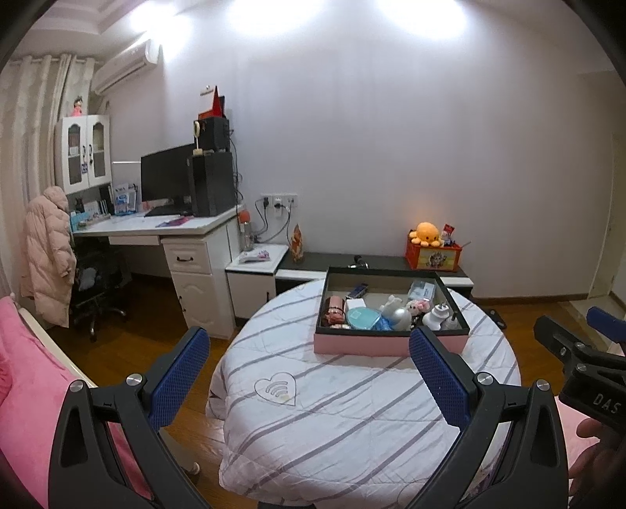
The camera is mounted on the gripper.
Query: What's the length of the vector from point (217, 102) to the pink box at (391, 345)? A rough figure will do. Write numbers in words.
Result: one hundred forty-six centimetres
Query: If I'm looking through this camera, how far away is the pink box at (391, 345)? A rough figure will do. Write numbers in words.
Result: thirty-seven centimetres
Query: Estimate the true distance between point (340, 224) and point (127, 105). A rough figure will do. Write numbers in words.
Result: two hundred eighteen centimetres
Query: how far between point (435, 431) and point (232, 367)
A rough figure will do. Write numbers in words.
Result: thirty-four centimetres
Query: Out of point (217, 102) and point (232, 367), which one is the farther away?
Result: point (217, 102)
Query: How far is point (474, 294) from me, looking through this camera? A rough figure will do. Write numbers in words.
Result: one hundred fifty-eight centimetres
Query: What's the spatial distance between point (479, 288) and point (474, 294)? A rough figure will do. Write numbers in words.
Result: six centimetres
